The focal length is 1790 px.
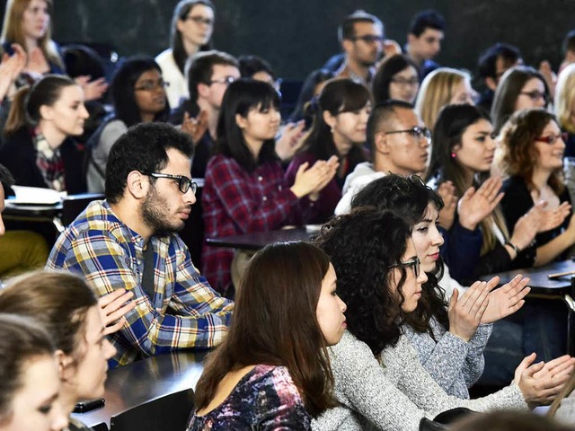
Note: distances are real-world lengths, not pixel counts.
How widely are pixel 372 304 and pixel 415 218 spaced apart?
0.87 metres

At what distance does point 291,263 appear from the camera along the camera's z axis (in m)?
3.68

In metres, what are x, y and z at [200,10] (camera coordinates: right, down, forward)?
(-0.60, -1.42, 12.39)

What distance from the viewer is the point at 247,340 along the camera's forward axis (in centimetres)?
361

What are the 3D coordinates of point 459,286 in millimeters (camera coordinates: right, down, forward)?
(625, 260, 6492)

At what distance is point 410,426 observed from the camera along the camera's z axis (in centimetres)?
396

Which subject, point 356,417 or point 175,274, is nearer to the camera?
point 356,417

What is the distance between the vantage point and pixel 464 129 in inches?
321

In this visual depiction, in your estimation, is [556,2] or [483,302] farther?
[556,2]

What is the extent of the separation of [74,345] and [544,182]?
5302 mm

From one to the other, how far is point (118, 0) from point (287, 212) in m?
8.89

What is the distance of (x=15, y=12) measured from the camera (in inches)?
458

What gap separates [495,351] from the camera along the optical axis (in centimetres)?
666

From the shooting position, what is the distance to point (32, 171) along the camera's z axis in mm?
8828

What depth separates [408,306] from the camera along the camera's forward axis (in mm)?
4458

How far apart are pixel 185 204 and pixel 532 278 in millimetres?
1963

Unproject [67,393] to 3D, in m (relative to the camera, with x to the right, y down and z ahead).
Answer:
(-0.38, 0.31, 3.07)

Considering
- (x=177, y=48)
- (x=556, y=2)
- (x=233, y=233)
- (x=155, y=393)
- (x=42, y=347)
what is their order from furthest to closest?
1. (x=556, y=2)
2. (x=177, y=48)
3. (x=233, y=233)
4. (x=155, y=393)
5. (x=42, y=347)

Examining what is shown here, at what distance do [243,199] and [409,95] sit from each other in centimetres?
411

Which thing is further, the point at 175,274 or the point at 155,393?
the point at 175,274

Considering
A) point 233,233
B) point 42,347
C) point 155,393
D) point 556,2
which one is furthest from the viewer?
point 556,2

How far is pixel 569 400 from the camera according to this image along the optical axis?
12.2ft

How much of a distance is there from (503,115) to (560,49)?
5852 millimetres
